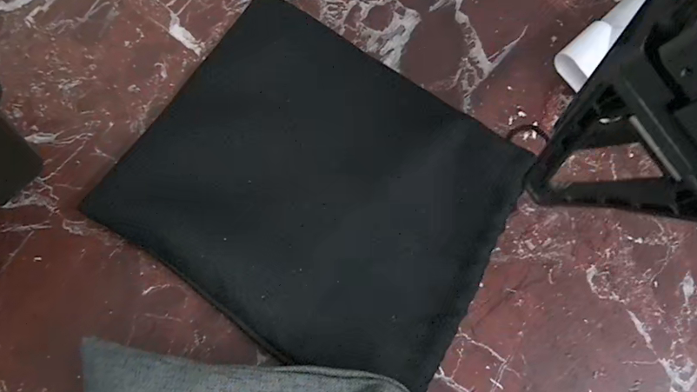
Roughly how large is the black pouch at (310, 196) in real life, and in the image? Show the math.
Actual span ≈ 24.2 cm
Edge pixels: (167, 107), (472, 297)
Span in pixels = sqrt((472 - 167)^2 + (297 - 107)^2) = 359 px
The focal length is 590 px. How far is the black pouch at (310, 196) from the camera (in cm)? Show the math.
Depth = focal length * actual span / span in pixels = 590 * 24.2 / 359 = 39.8 cm
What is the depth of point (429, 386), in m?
0.372
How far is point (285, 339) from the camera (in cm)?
37.4
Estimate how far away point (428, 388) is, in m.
0.372
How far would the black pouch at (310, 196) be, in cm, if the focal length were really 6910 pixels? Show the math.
Depth = focal length * actual span / span in pixels = 6910 * 24.2 / 359 = 465.8 cm
